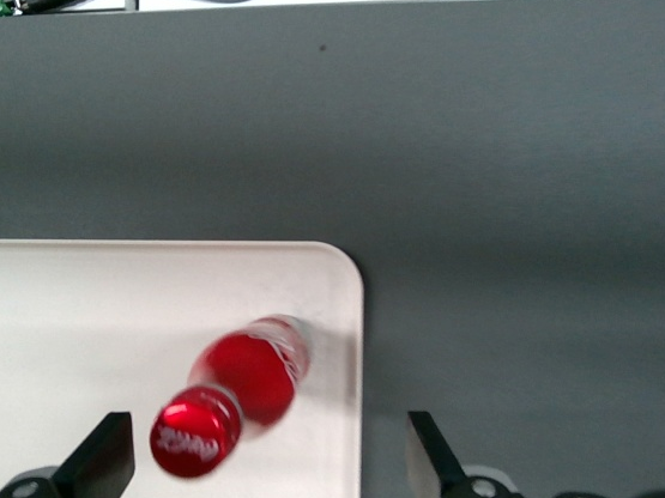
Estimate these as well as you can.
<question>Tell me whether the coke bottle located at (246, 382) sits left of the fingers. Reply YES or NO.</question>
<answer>YES</answer>
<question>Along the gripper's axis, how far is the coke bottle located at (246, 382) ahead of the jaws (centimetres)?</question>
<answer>4.7 centimetres</answer>
